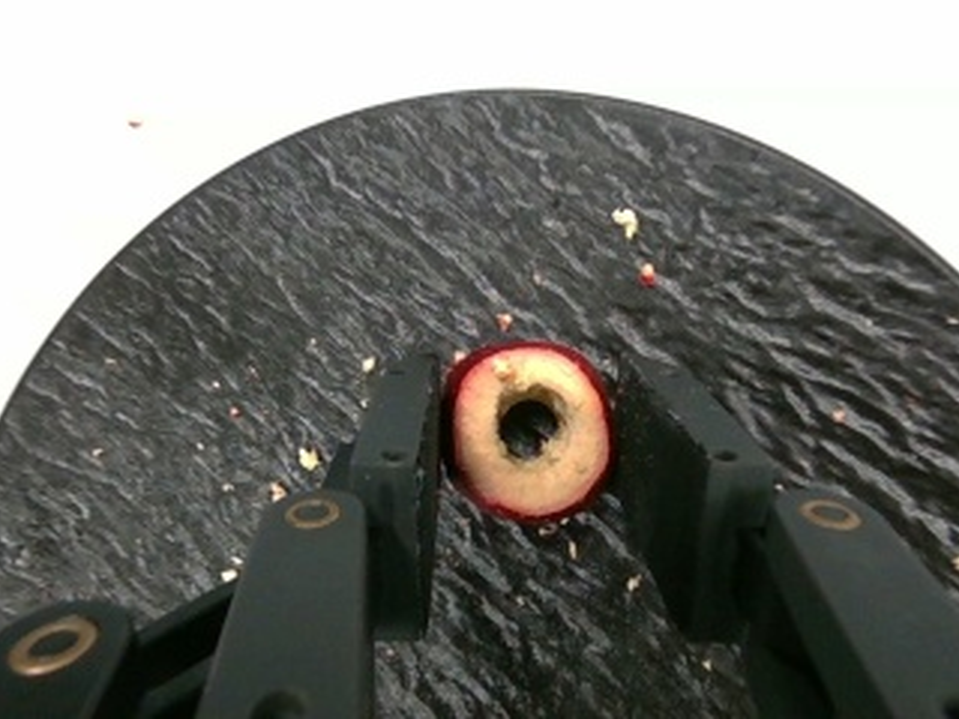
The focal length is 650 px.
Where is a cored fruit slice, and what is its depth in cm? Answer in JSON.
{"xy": [537, 393], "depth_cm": 8.7}
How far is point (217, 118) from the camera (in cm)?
16.6
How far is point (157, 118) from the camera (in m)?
0.17
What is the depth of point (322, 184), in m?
0.13
